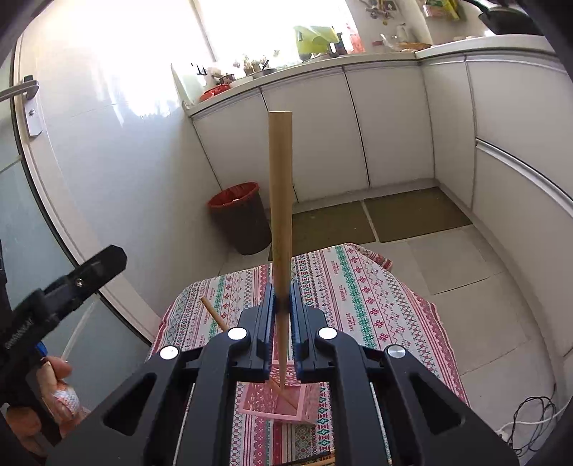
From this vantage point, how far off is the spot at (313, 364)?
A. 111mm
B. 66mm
B. 66mm
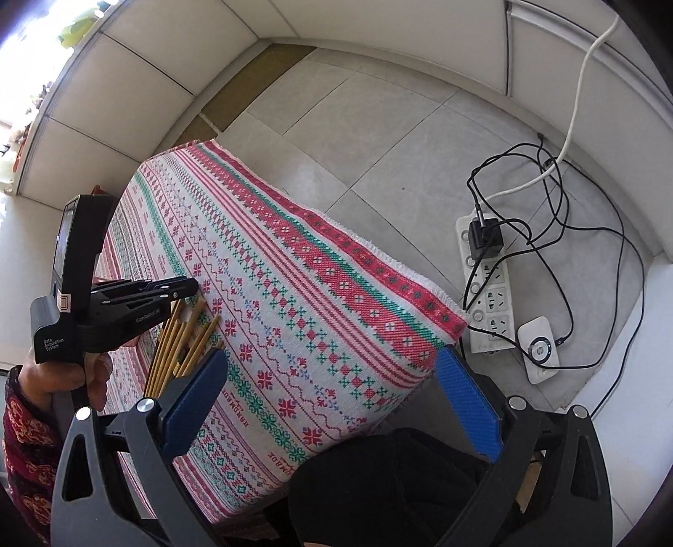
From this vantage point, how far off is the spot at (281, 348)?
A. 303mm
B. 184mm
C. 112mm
B. 184mm
